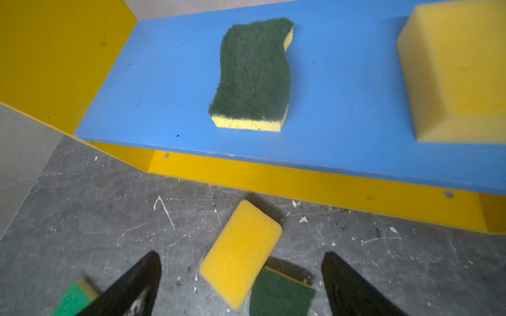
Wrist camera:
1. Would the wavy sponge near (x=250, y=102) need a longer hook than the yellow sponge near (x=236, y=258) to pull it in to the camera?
no
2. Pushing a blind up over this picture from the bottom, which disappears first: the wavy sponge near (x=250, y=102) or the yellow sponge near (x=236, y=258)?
the yellow sponge
